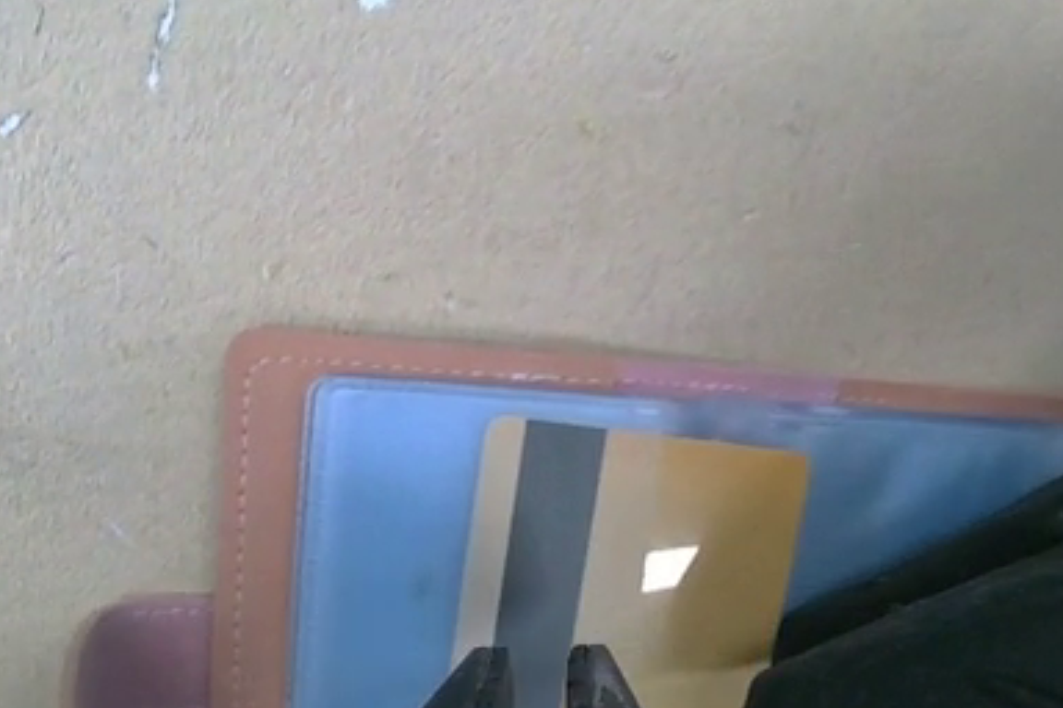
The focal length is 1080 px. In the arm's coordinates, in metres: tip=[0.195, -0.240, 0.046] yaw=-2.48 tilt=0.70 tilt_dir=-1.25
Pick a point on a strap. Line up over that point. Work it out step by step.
Strap: pixel (137, 656)
Where the gripper would land: (496, 610)
Error right in the image ≈ -0.055 m
Error up in the image ≈ -0.004 m
Image right, in the arm's axes = (cos(yaw), sin(yaw)) = (cos(-2.48), sin(-2.48)) = (-0.789, -0.614)
Image up, in the arm's axes = (-sin(yaw), cos(yaw)) = (0.614, -0.789)
Move = error right × image right + error up × image up = -0.055 × (-0.789, -0.614) + (-0.004) × (0.614, -0.789) = (0.041, 0.037) m
New position = tip + move = (0.195, -0.240) + (0.041, 0.037) = (0.236, -0.203) m
Distance to move = √(0.041² + 0.037²) = 0.055 m
Already lined up (within 0.02 m)? 0.055 ≥ 0.02, so no
